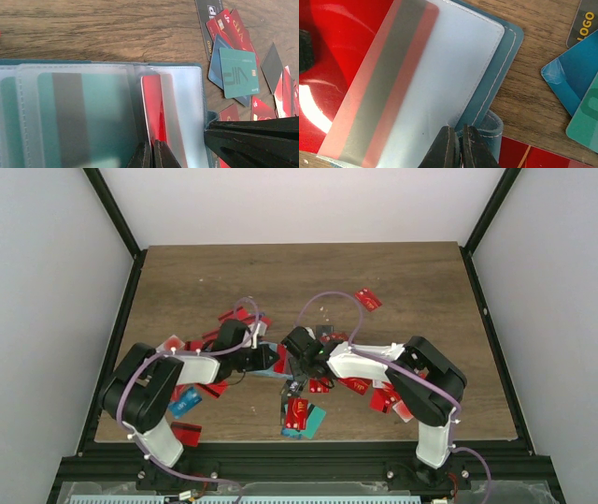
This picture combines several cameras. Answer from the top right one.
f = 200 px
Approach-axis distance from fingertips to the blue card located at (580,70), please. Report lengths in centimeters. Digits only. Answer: 1.7
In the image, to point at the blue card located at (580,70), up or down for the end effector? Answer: up
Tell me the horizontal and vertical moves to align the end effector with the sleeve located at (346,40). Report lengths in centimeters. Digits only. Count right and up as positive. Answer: (-5.0, 4.4)
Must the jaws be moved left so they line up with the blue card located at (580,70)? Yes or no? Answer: no
